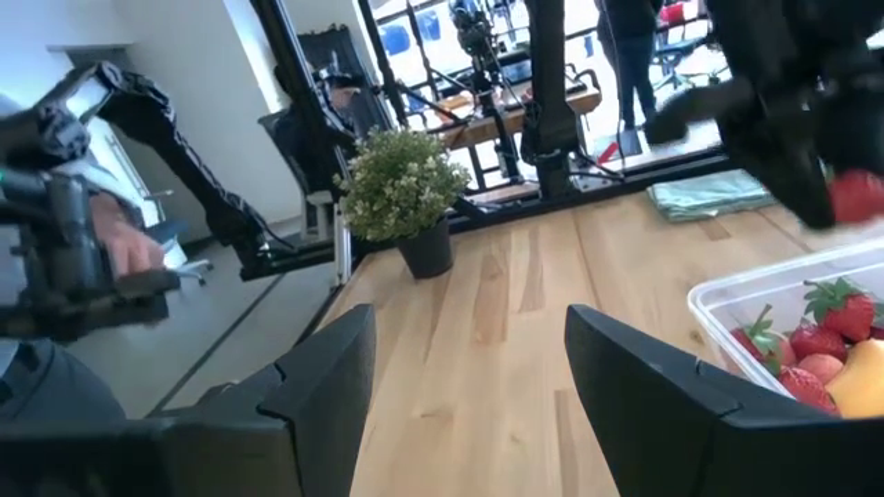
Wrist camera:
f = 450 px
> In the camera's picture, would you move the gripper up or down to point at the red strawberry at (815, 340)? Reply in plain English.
Down, toward the red strawberry at (815, 340).
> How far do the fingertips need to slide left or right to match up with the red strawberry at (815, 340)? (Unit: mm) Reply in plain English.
That's 252mm right.
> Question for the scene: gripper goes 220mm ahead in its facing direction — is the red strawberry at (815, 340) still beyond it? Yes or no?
No.
